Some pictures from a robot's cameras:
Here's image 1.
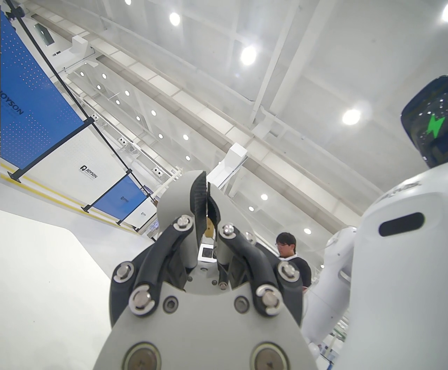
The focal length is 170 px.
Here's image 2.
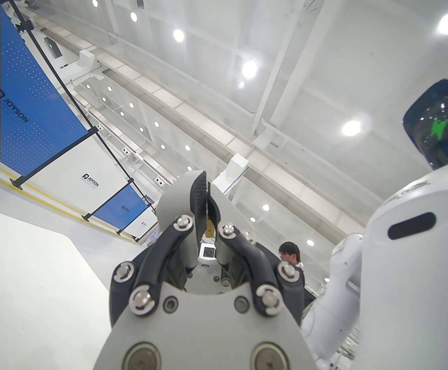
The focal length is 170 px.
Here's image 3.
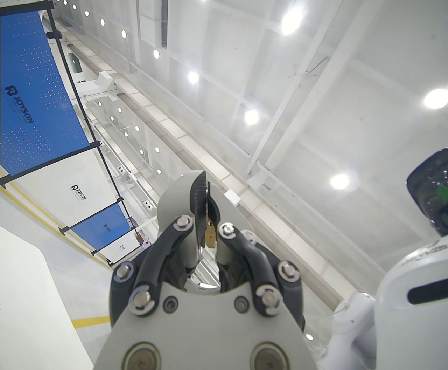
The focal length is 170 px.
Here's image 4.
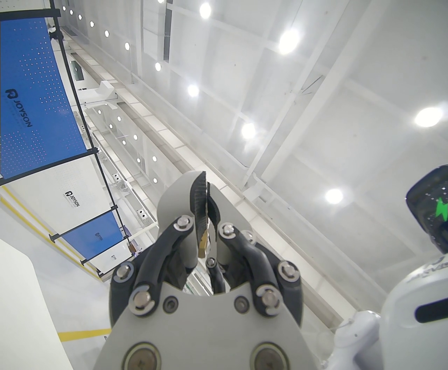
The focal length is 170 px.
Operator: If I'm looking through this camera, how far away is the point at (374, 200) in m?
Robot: 2.91 metres.
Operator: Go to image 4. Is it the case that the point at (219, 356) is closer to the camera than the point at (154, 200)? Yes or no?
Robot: Yes.
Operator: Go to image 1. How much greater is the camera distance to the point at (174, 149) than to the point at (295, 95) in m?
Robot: 3.38 metres.
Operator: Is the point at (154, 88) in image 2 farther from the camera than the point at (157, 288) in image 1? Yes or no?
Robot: Yes.
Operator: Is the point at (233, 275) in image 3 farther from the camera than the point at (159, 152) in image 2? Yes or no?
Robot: No.
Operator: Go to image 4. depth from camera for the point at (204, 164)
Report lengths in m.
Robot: 5.37 metres.
